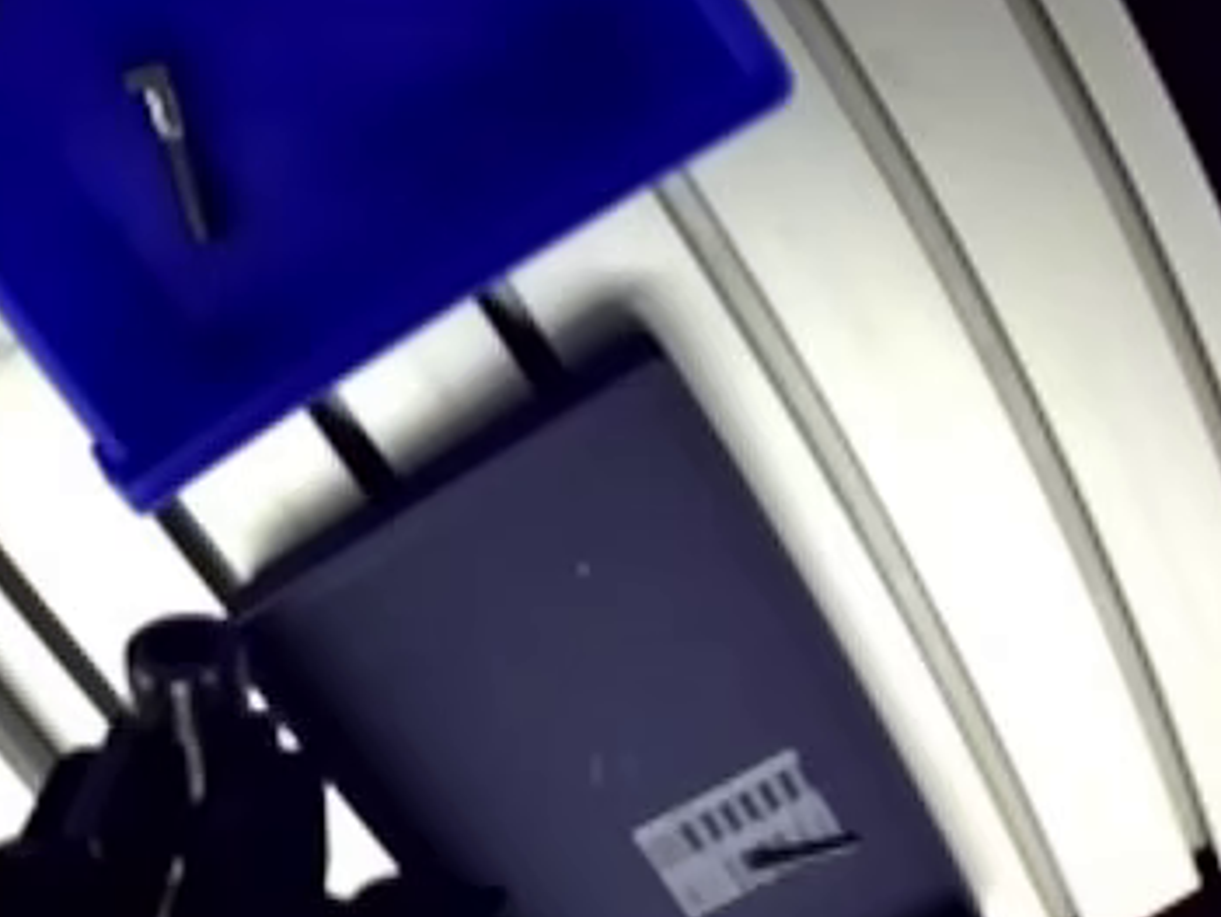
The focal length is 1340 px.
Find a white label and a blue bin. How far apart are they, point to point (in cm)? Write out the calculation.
White label: pixel (762, 814), depth ≈ 35.9 cm
Blue bin: pixel (437, 85), depth ≈ 28.9 cm
Offset across the image ≈ 19.7 cm
Depth offset = 35.9 - 28.9 = 7.0 cm
Straight-line distance = √(offset across the image² + depth offset²) = √(19.7² + 7.0²) = 20.9 cm
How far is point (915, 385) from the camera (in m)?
0.314
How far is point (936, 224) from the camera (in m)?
0.302
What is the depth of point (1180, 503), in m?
0.320
